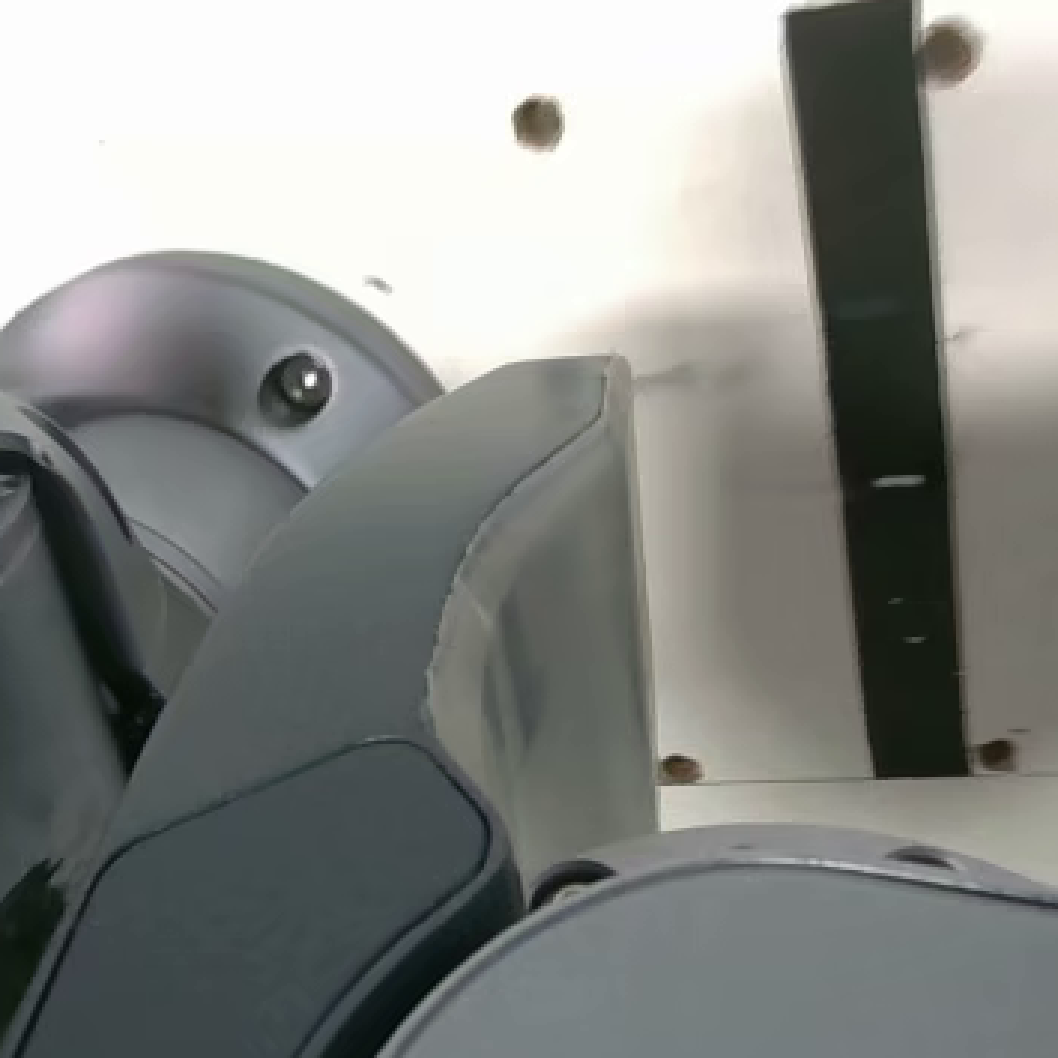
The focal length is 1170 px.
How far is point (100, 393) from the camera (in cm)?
19.6
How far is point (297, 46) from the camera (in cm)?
18.8
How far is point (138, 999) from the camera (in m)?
0.063
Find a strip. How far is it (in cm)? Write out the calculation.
Position in the image: (880, 404)
Endpoints: (830, 392), (943, 383)
Size in pixels = sqrt((943 - 830)**2 + (392 - 383)**2) = 113 px
True size ~ 1.9 cm
Distance from the camera = focal length * true size / size in pixels = 1170 * 1.9 / 113 = 19.7 cm
